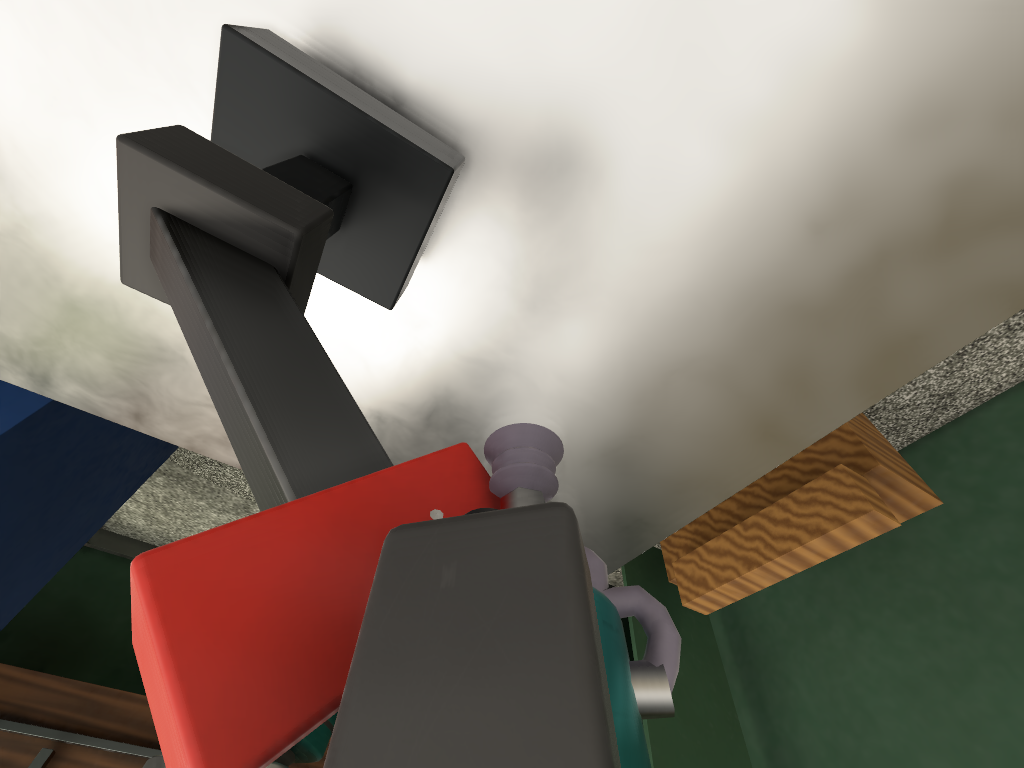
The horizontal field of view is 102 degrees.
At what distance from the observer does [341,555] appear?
88 millimetres

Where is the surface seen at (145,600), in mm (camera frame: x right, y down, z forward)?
(-60, 36, 68)

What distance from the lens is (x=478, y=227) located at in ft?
0.977

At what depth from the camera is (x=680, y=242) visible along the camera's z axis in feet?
0.963

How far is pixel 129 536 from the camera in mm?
2315

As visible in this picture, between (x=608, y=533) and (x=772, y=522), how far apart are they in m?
0.891

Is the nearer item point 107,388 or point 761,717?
point 107,388

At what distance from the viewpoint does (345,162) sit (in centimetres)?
22.3

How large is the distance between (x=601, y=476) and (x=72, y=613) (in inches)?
116.20

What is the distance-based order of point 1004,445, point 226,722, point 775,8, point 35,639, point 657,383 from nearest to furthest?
point 226,722 < point 775,8 < point 657,383 < point 1004,445 < point 35,639

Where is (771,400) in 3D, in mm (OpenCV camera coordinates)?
(232, 15, 372)

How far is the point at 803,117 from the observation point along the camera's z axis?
0.803 feet

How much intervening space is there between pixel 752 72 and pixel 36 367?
655 mm

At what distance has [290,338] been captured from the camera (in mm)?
134

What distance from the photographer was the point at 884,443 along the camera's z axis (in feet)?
4.091

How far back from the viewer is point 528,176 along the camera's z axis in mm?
275

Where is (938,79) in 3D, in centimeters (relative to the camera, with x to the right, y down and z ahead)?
(23.6, -16.9, 23.0)

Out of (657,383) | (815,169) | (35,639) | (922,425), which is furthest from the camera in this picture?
(35,639)

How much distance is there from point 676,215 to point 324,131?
221 millimetres

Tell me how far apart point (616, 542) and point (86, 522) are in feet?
4.501

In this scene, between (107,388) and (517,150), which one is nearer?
(517,150)

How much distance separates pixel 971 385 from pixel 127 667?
3.672 m

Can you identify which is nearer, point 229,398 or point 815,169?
point 229,398
